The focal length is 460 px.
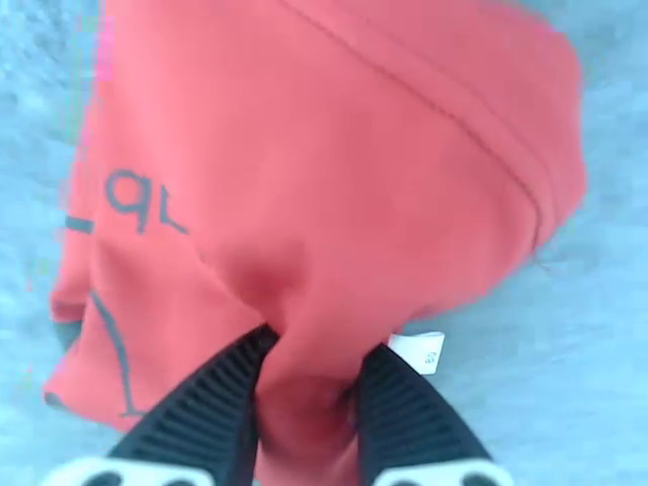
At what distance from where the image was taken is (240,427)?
8.9 cm

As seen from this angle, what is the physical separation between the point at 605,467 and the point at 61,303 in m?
0.21

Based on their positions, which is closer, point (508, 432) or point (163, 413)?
point (163, 413)

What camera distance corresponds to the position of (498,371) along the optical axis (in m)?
0.17

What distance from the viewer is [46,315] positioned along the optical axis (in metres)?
0.16

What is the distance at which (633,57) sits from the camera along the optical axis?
0.454 ft

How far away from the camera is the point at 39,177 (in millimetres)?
150

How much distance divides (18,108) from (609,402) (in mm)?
232

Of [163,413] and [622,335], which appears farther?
[622,335]

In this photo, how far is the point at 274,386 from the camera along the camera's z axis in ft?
0.35

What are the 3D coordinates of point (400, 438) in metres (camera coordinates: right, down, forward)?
(0.013, 0.036, 0.086)

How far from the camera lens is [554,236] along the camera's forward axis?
6.11 inches

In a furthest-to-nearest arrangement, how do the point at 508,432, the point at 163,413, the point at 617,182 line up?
the point at 508,432, the point at 617,182, the point at 163,413

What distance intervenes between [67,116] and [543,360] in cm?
18.4

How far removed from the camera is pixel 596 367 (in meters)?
0.17

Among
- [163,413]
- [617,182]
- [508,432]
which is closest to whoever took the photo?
[163,413]

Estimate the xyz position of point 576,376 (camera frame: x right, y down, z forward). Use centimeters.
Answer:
(9.1, 5.0, 17.2)

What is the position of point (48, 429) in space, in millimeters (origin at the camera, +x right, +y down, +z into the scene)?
(-110, 72, 175)

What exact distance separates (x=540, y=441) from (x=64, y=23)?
0.22 metres

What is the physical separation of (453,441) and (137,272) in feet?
0.32

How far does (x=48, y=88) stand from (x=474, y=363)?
172 mm

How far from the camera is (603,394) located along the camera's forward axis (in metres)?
0.17

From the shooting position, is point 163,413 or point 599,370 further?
point 599,370
